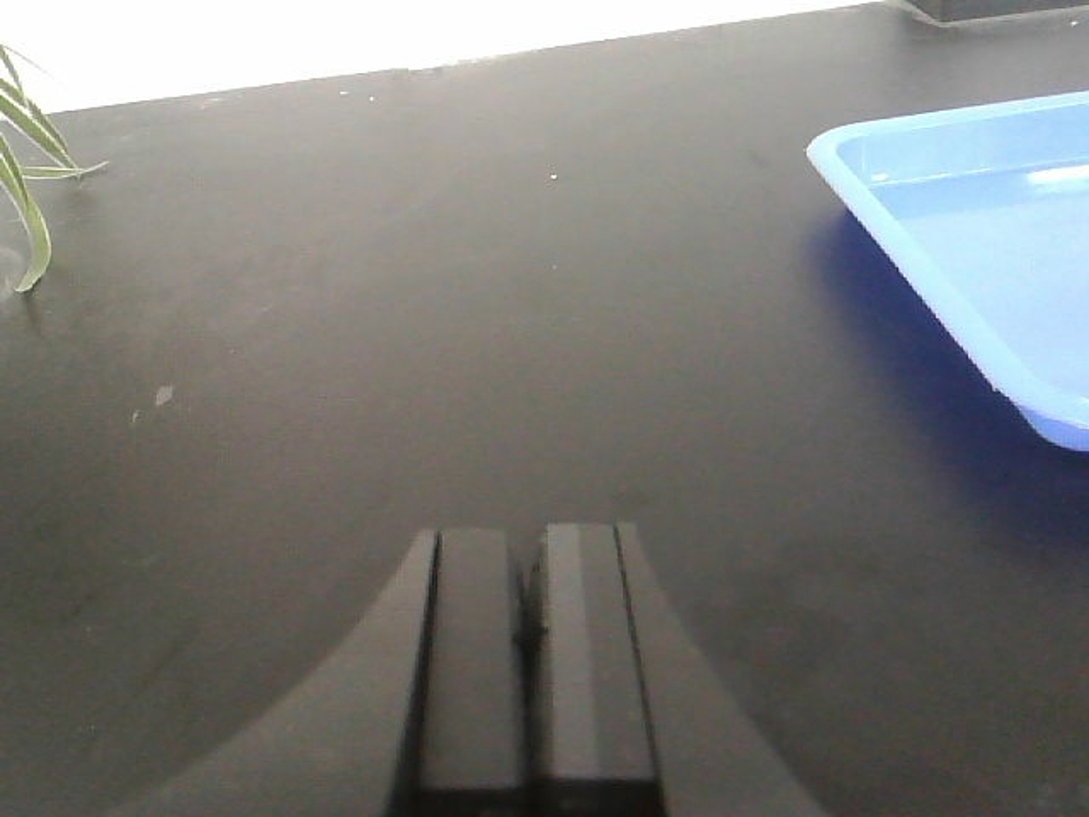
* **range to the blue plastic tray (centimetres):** 42
